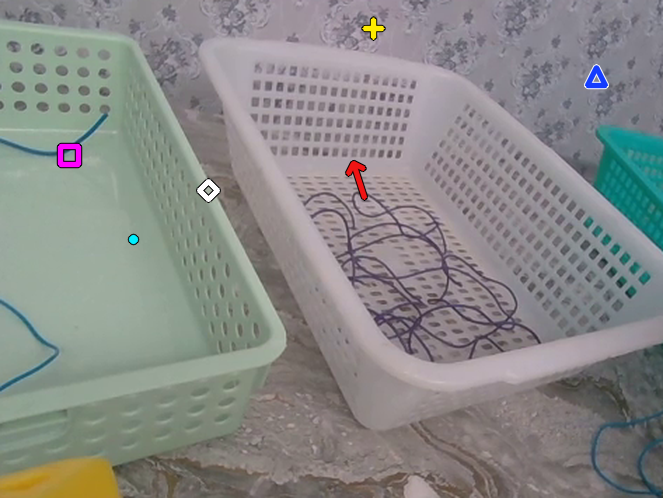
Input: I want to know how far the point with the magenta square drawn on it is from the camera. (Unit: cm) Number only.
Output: 44.8
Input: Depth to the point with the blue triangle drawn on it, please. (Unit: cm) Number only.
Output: 65.2
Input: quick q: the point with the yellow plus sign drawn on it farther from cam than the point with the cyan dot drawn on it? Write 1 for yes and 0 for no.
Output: 1
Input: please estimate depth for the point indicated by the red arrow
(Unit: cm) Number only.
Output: 52.7
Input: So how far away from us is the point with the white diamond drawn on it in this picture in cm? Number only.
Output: 32.9
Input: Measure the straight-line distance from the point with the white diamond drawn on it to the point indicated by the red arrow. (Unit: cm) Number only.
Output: 22.4
